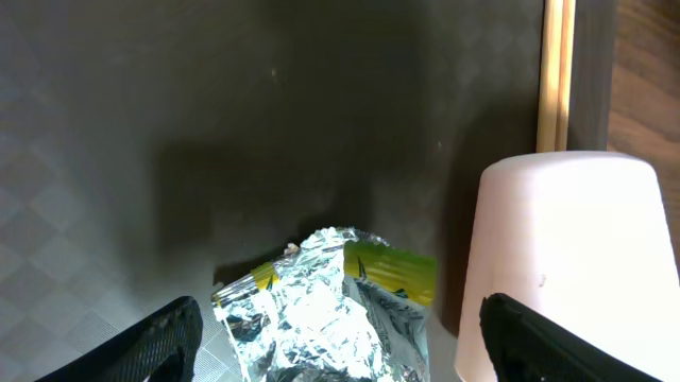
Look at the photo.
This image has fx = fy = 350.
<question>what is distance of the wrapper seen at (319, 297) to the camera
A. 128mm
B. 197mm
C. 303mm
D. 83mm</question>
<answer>A</answer>
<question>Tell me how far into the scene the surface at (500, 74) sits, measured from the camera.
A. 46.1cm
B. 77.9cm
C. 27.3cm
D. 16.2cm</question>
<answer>D</answer>
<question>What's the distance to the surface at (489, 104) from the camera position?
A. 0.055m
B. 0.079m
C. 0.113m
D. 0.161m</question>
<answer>D</answer>
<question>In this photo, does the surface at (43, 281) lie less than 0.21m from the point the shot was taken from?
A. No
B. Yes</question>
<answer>B</answer>
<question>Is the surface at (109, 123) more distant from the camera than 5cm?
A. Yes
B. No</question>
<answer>A</answer>
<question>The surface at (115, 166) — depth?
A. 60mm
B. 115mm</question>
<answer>B</answer>
